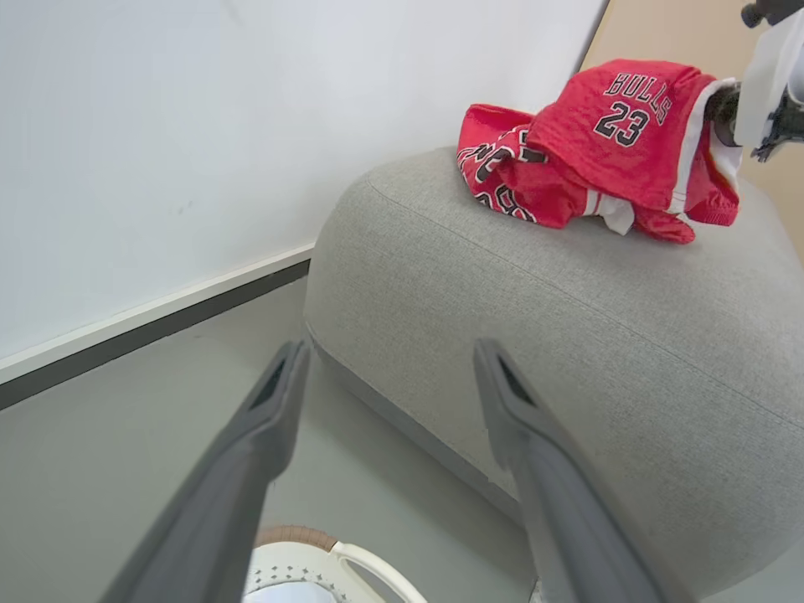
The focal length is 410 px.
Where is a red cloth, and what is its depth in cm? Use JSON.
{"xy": [617, 156], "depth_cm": 35.4}
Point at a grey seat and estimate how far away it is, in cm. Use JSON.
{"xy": [662, 336], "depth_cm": 33.7}
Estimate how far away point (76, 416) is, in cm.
50.2
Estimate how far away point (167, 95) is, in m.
0.45
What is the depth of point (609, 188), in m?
0.35
